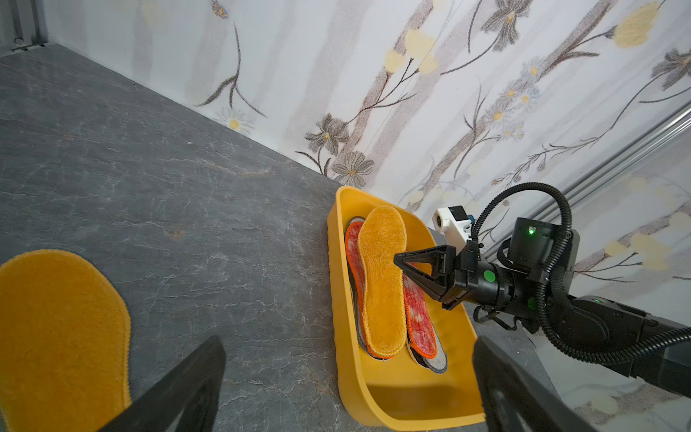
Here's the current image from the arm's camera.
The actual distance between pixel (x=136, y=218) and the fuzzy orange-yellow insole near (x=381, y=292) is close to 32.2 centimeters.
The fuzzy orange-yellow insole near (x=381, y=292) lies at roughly 35.1 centimeters from the camera.
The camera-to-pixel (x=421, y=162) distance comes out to 62.5 centimeters.
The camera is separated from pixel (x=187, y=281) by 27.3 centimeters.
